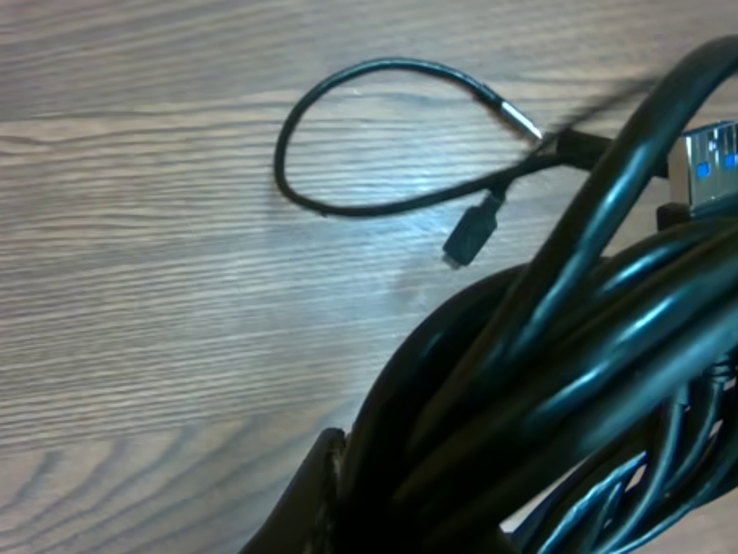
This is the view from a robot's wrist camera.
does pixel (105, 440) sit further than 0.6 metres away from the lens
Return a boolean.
false
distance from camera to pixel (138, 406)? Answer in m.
approximately 0.256 metres
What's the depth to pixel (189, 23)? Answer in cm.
approximately 28.0 centimetres
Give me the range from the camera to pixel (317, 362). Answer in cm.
approximately 26.5 centimetres
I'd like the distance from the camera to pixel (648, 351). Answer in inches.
approximately 2.8 inches
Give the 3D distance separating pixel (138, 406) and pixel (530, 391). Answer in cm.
approximately 23.3 centimetres
